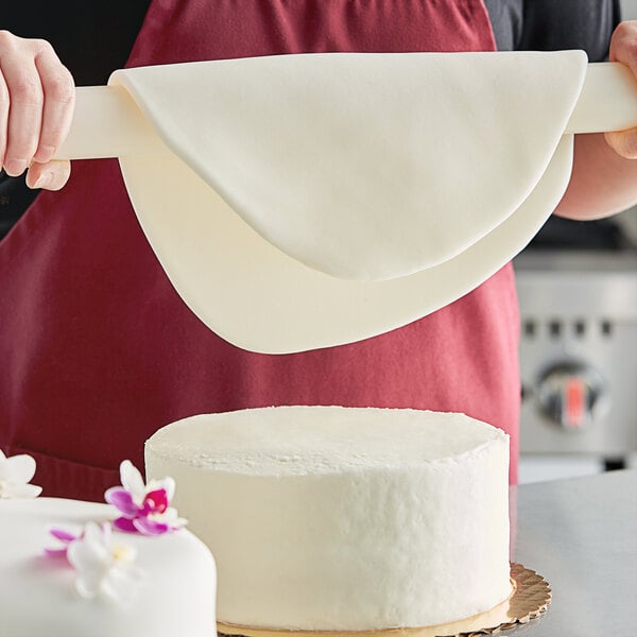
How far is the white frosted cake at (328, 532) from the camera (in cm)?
131.4
